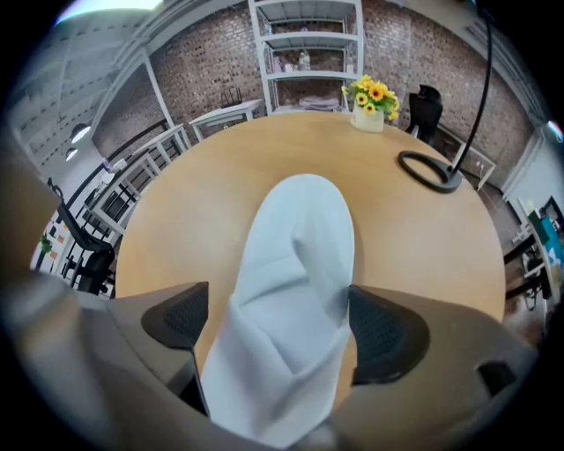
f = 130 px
Of point (297, 139) and point (198, 138), the more distant from the viewpoint is point (198, 138).
Between point (357, 271) and point (188, 113), the nearer to the camera turns out to be point (357, 271).
Of point (355, 232) and point (359, 199), the one farther from the camera is point (359, 199).
The camera depth at point (345, 264) is four inches.
